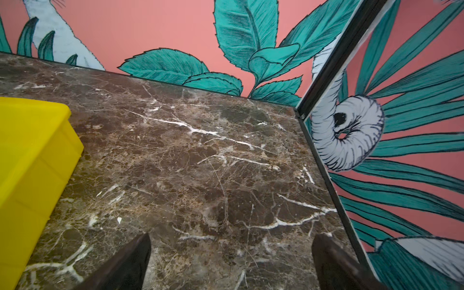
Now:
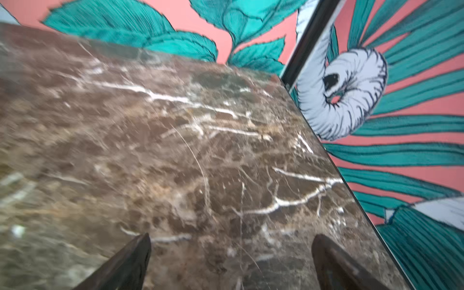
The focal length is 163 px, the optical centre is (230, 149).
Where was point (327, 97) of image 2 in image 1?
[335, 132]
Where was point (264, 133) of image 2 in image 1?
[274, 164]
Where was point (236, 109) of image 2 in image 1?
[253, 142]
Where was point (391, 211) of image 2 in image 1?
[380, 242]
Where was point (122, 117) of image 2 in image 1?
[172, 146]
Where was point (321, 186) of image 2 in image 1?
[316, 213]
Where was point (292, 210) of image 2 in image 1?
[288, 229]
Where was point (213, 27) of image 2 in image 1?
[240, 69]
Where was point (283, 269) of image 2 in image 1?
[275, 270]
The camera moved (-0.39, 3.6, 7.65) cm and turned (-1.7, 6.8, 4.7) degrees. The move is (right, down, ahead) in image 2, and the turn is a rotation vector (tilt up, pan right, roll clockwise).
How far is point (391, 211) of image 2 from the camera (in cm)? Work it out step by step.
In image 1: (380, 242)
Lens distortion: small, but non-square pixels can throw off triangulation
Depth ≈ 24.8 cm
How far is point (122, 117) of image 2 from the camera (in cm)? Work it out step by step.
In image 1: (172, 146)
Lens distortion: small
Corrected for the turn = (172, 146) rotated by (1.7, -6.8, -4.7) degrees = (149, 147)
Disparity in y = 147 − 117 = 30 px
Pixels from centre = 147 − 149 = -2 px
Depth = (focal length × move down − pixels from centre × move ahead) / disparity = (163 × 3.6 − (-2) × 7.65) / 30 = (586.8 − (-15.3)) / 30 = 602.1 / 30 = 20.1 cm
